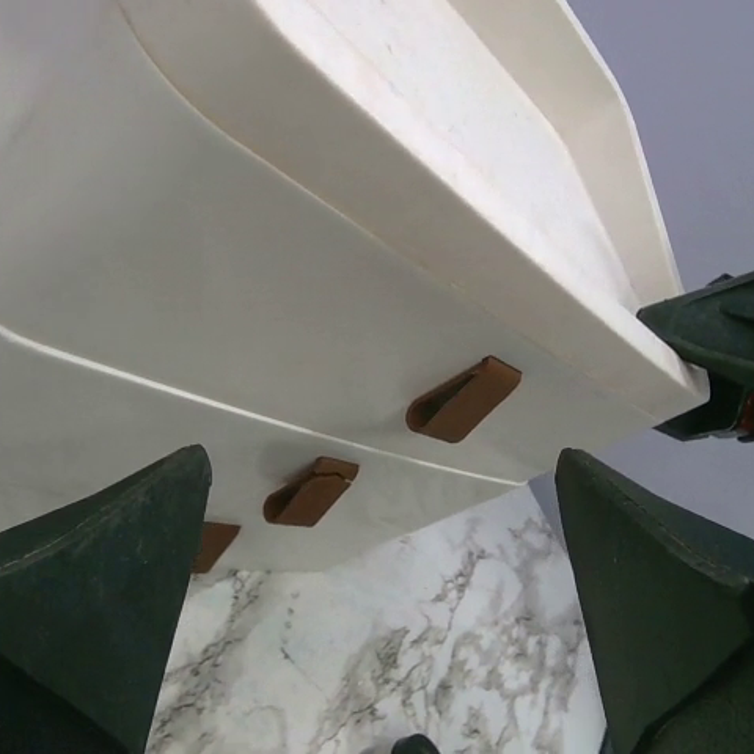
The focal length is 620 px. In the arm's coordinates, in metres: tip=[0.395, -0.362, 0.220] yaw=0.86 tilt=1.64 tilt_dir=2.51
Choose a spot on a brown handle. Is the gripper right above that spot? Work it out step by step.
Brown handle: at (451, 409)
Where the gripper would land: (14, 675)
Gap right in the image ~ 0.035 m
Gap up in the image ~ 0.044 m
Image right, in the arm's axes = (cos(yaw), sin(yaw)) = (cos(0.86), sin(0.86)) = (0.652, 0.758)
Image up, in the arm's axes = (-sin(yaw), cos(yaw)) = (-0.758, 0.652)
Move = gap right * image right + gap up * image up = 0.035 * (0.652, 0.758) + 0.044 * (-0.758, 0.652) = (-0.011, 0.055) m
New position = tip + move = (0.395, -0.362) + (-0.011, 0.055) = (0.384, -0.307) m
Distance to move = sqrt((-0.011)**2 + 0.055**2) = 0.056 m
Lined up (within 0.02 m)? 0.056 >= 0.02, so no
